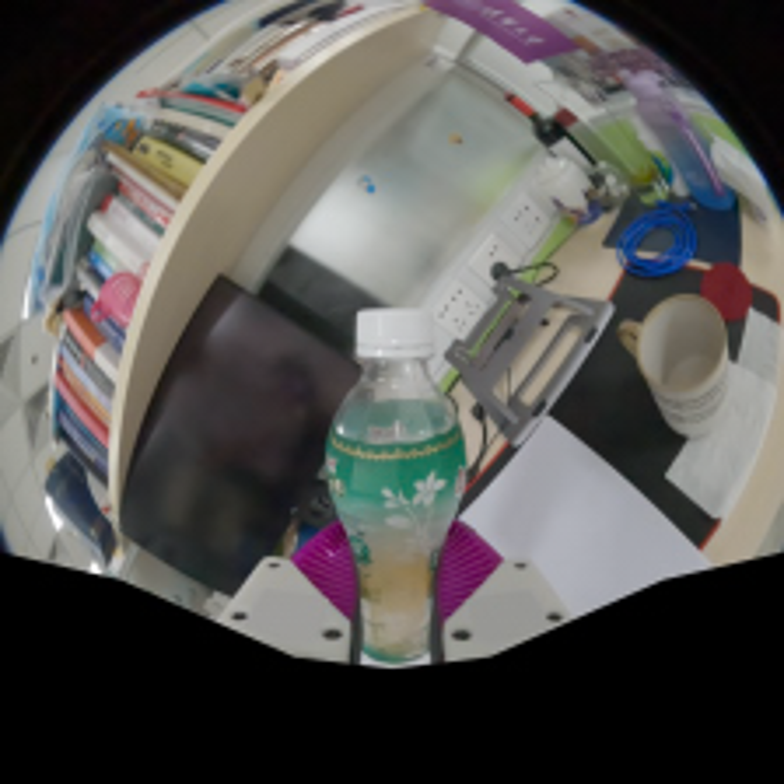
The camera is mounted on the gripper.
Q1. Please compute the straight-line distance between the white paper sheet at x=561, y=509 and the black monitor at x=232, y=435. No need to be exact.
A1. 19 inches

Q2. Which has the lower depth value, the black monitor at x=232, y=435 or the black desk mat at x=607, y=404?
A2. the black desk mat

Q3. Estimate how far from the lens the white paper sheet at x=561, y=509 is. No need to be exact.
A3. 10 inches

